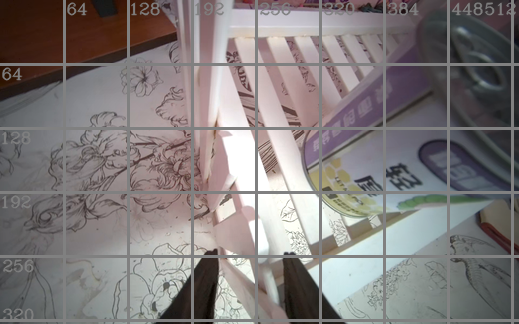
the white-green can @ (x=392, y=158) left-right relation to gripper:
right
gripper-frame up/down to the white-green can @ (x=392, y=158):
up by 2.2 inches
